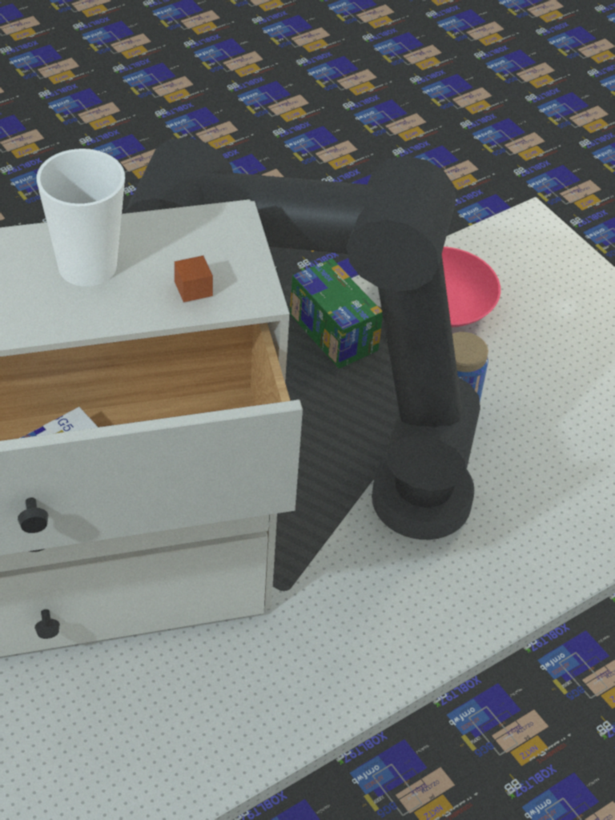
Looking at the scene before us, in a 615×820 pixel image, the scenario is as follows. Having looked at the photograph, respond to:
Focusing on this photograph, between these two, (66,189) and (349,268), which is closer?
(66,189)

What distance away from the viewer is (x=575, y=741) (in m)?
2.754

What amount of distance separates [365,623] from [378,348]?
44.3 cm

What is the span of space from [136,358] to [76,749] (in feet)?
1.505

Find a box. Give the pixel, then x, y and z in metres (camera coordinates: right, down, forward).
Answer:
(335,313), at (0.038, -0.128, 2.033)

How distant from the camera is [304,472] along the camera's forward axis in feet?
6.403

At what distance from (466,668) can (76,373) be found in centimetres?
58.9

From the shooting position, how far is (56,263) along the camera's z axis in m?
1.470

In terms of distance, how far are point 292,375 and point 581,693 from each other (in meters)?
1.083

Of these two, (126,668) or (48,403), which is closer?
(48,403)

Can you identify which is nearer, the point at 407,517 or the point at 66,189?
the point at 66,189

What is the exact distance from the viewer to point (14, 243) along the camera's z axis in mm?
1486

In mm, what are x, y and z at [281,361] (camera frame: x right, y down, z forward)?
(-25, -47, 1490)

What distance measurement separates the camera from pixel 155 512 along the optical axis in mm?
1443

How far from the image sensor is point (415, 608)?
182.3 cm

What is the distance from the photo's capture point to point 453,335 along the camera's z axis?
195.0 cm

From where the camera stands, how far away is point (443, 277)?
5.391ft

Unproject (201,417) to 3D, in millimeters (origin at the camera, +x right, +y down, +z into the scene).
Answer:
(-94, 7, 1365)
